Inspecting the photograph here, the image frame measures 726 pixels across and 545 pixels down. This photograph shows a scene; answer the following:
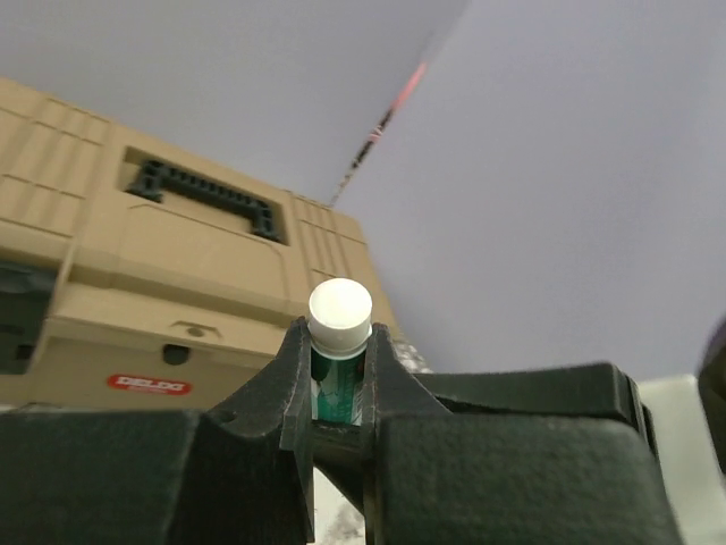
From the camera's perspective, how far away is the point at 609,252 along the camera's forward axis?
683 mm

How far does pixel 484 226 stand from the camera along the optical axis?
80.3 cm

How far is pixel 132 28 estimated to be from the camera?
48.6 centimetres

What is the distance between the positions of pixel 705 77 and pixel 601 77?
0.420 feet

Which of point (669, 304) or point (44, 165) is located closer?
point (44, 165)

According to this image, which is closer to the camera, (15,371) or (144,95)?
(15,371)

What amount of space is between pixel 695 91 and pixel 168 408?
2.572ft

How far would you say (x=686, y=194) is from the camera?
0.616 m

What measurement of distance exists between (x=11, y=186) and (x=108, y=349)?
14.5 centimetres

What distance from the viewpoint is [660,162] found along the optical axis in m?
0.630

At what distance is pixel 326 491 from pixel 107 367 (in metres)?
0.380

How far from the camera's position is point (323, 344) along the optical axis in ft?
0.399

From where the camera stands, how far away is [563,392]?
16.0cm

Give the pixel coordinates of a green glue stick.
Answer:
[337, 392]

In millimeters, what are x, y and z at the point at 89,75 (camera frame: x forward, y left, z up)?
(495, 313, 228)

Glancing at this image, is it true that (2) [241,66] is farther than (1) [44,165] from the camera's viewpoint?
Yes

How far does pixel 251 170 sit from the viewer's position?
776 millimetres

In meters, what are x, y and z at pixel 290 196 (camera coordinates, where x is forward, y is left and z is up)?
(0.546, 0.093, 0.099)
